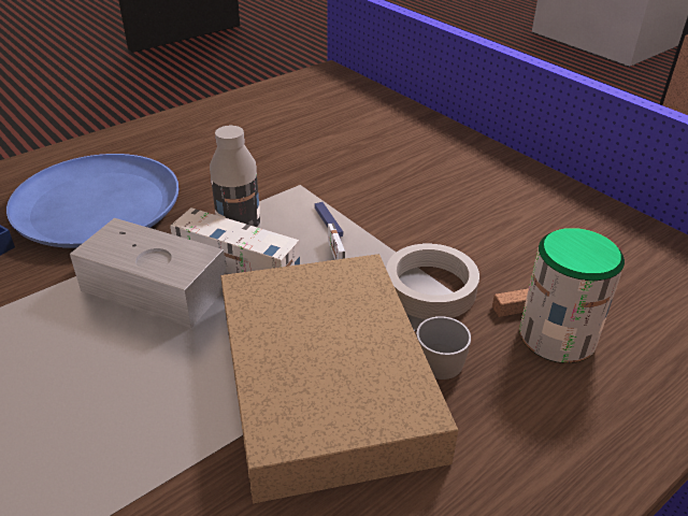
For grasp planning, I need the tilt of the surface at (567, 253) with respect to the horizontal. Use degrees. ~0°.
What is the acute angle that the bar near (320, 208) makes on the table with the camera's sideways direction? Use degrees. ~68°.
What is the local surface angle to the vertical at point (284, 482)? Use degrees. ~0°.
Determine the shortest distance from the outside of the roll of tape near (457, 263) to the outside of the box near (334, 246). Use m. ~0.048 metres.
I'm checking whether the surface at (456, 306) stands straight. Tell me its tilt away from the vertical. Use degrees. ~0°.
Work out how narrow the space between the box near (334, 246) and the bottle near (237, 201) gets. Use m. ~0.080 metres.
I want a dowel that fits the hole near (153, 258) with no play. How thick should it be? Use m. ~0.035 metres.
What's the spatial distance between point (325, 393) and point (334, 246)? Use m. ~0.234 metres.
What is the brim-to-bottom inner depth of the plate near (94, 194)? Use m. ~0.016 metres.
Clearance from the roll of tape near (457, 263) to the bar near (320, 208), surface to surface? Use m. ~0.084 metres.
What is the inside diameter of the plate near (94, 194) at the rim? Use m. ~0.195 metres.
